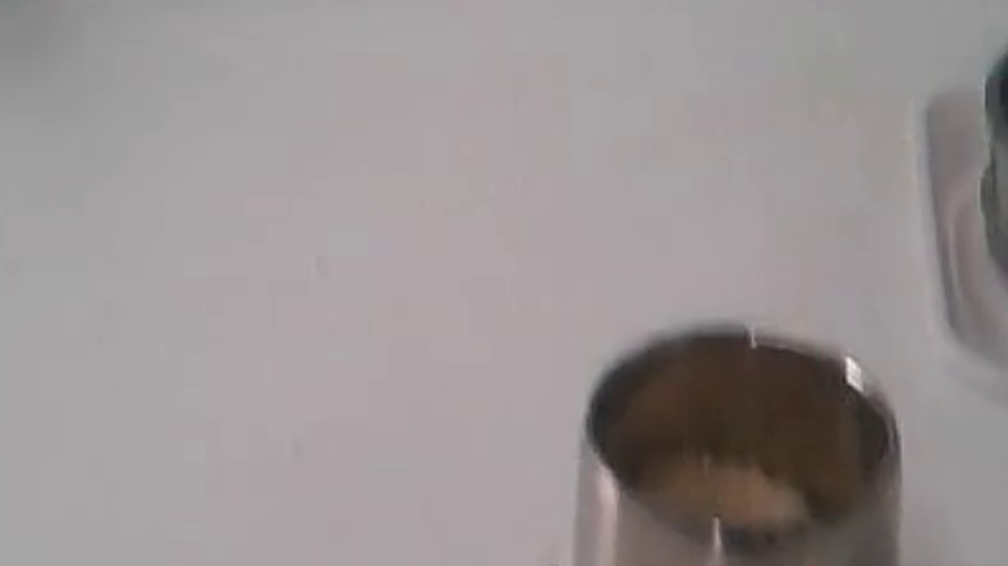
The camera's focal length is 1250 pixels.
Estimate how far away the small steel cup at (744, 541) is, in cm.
26.2
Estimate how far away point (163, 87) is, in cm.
60.2
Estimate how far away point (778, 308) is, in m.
0.427
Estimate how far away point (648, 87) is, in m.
0.565
